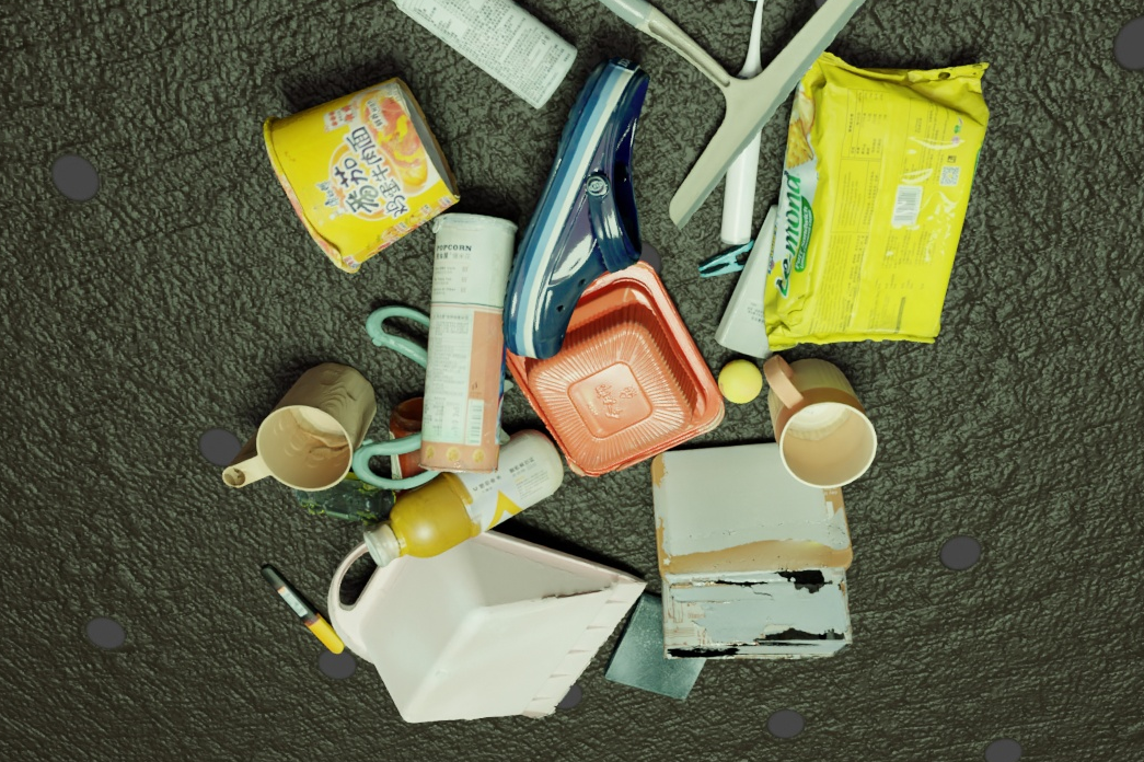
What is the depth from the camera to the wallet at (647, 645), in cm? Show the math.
Opposite edges: (657, 595), (617, 683)
Physical span across the line of sight ≈ 10.3 cm
Apparent span = √((657 − 617)² + (683 − 595)²) = 97 px
Focal length ≈ 1000 px
Distance = focal length × physical span / apparent span = 1000 × 10.3 / 97 = 106.2 cm
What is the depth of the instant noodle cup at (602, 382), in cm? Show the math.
Opposite edges: (598, 278), (691, 440)
Physical span across the line of sight ≈ 17.0 cm
Apparent span = √((691 − 598)² + (440 − 278)²) = 187 px
Distance = focal length × physical span / apparent span = 1000 × 17.0 / 187 = 90.9 cm
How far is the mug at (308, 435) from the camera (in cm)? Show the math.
Opposite edges: (335, 363), (236, 488)
Physical span across the line of sight ≈ 14.7 cm
Apparent span = √((335 − 236)² + (488 − 363)²) = 159 px
Distance = focal length × physical span / apparent span = 1000 × 14.7 / 159 = 92.5 cm
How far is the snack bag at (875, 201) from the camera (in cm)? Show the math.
Opposite edges: (896, 69), (856, 342)
Physical span across the line of sight ≈ 22.9 cm
Apparent span = √((896 − 856)² + (342 − 69)²) = 276 px
Distance = focal length × physical span / apparent span = 1000 × 22.9 / 276 = 83.0 cm
